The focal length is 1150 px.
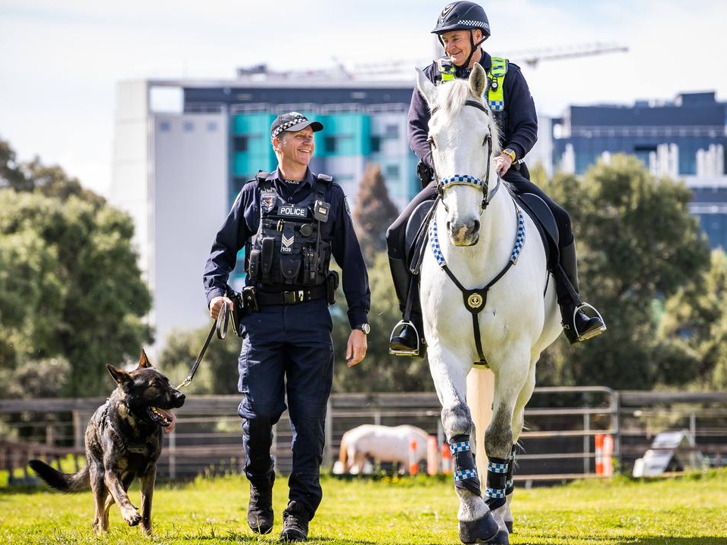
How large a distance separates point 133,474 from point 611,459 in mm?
12719

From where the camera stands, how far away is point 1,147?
71079 mm

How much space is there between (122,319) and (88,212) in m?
5.85

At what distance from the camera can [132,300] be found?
55.7 meters

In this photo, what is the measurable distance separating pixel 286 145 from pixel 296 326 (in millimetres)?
1348

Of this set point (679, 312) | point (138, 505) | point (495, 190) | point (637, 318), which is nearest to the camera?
point (495, 190)

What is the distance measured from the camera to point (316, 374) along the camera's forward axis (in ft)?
27.2

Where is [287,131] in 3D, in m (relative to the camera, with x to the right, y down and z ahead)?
(-0.55, -1.03, 8.42)

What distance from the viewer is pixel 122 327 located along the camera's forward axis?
55000 millimetres

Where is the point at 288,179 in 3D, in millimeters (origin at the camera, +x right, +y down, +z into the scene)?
(-553, -694, 8562)

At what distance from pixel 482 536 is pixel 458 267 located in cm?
180

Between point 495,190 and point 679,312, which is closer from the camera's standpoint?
point 495,190

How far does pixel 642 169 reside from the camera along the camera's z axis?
50280mm

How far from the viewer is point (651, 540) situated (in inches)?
334

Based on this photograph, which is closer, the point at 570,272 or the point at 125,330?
the point at 570,272

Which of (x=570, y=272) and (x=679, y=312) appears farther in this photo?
(x=679, y=312)

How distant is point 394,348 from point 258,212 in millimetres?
1405

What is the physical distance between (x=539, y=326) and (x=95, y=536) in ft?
11.7

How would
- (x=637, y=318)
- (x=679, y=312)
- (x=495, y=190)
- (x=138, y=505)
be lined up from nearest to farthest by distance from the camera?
(x=495, y=190)
(x=138, y=505)
(x=637, y=318)
(x=679, y=312)

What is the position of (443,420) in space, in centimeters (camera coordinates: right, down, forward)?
(54, 99, 771)

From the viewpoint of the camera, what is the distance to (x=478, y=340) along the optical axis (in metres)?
7.88

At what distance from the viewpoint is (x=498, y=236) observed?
7911 millimetres

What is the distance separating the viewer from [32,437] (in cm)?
3860
